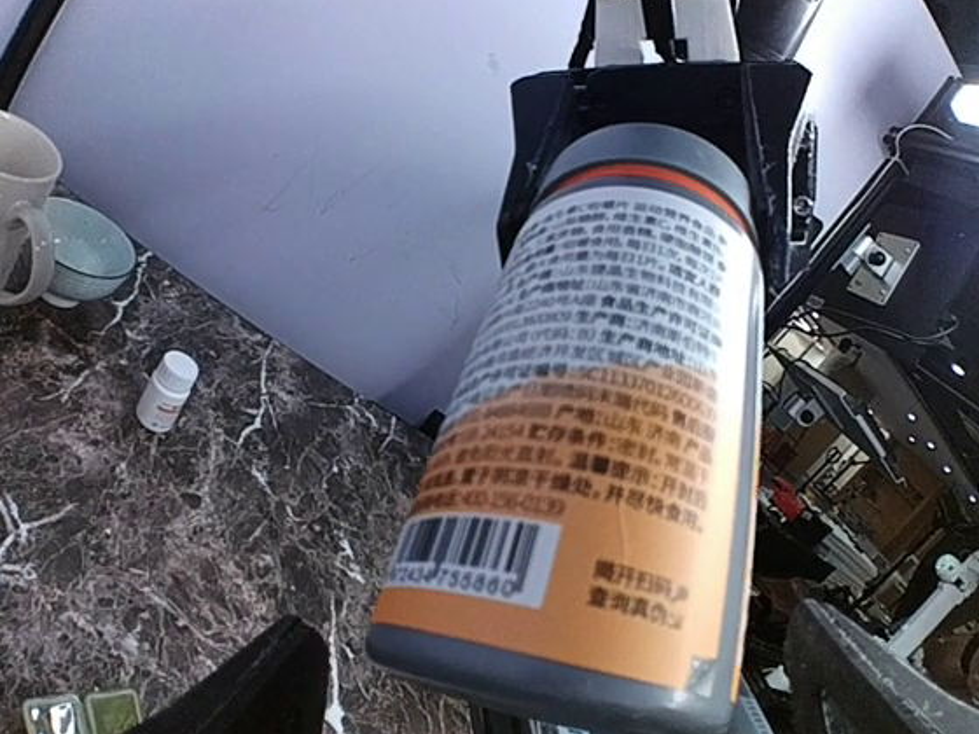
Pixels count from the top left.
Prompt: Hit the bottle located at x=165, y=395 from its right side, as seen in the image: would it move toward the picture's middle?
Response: No.

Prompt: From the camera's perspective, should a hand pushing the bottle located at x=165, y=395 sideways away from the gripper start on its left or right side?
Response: Right.

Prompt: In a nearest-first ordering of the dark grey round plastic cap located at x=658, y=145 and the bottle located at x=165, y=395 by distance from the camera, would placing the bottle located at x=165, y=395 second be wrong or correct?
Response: Correct.

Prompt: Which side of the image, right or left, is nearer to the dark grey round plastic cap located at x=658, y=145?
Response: Right.

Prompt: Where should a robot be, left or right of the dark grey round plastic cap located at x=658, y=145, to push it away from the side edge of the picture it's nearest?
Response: Right.

